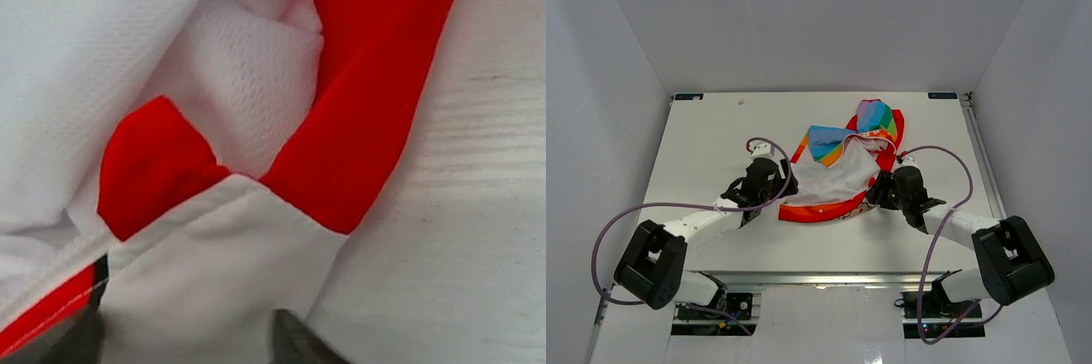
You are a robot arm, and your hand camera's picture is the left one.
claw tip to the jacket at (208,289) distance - 0.7 in.
